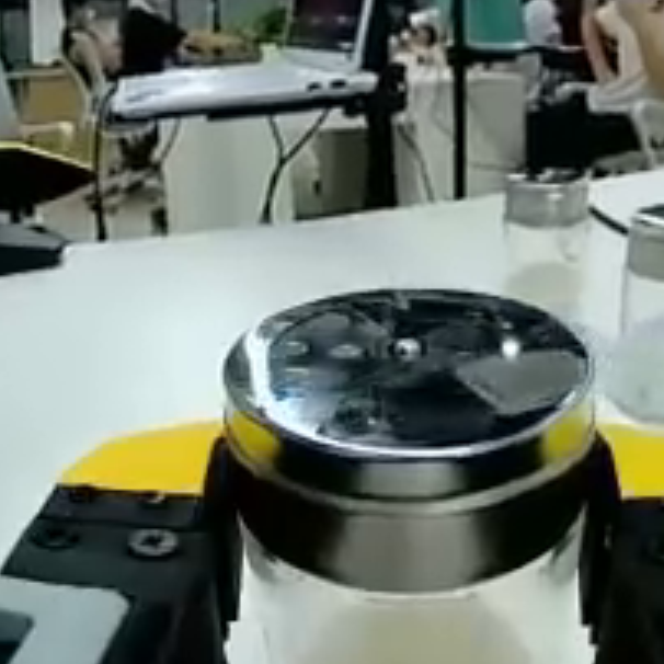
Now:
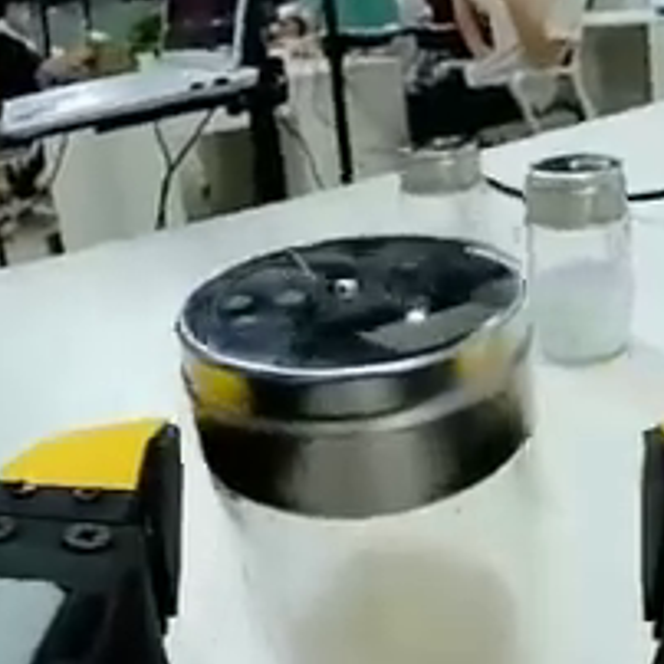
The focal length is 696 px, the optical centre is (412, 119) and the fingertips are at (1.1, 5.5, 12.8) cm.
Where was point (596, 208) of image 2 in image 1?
out of view
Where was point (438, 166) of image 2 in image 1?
[546, 198]
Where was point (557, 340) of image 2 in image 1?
[638, 394]
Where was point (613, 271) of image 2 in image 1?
out of view
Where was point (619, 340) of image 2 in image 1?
out of view
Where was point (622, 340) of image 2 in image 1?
out of view
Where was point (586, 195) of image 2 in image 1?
out of view
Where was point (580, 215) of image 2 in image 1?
out of view
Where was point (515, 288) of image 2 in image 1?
[589, 367]
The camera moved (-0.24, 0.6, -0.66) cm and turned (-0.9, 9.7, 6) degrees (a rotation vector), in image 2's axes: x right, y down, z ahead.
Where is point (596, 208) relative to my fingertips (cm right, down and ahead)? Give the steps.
Match in image 1: out of view, so can't triangulate
Estimated depth ~ 27.8 cm
Right of the camera ~ 7.6 cm
Down from the camera ~ 3.7 cm
From the fingertips = (right, down, depth) - fingertips = (7.6, 3.7, 27.8) - (1.1, 5.5, 12.8) = (6.5, -1.8, 15.0) cm
Would the fingertips close on that exact spot? no
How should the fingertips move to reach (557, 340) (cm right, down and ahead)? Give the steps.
Match in image 1: (638, 394)
Lens distortion: too large to triangulate
Estimated depth ~ 29.3 cm
Right of the camera ~ 6.4 cm
Down from the camera ~ 9.8 cm
From the fingertips = (right, down, depth) - fingertips = (6.4, 9.8, 29.3) - (1.1, 5.5, 12.8) = (5.3, 4.3, 16.5) cm
Would the fingertips close on that exact spot? no
